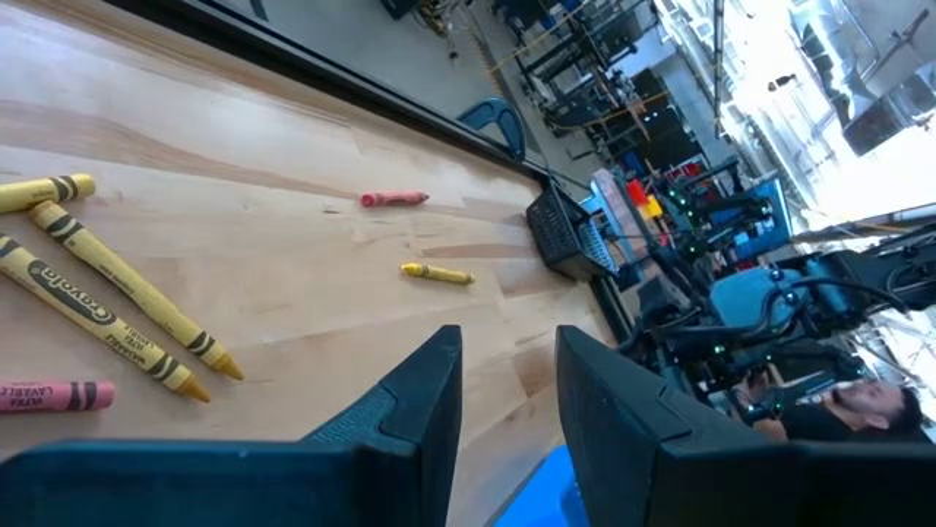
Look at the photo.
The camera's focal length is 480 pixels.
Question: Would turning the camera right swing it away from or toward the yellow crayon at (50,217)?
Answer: away from

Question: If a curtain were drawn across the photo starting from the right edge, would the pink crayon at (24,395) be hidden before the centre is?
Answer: no

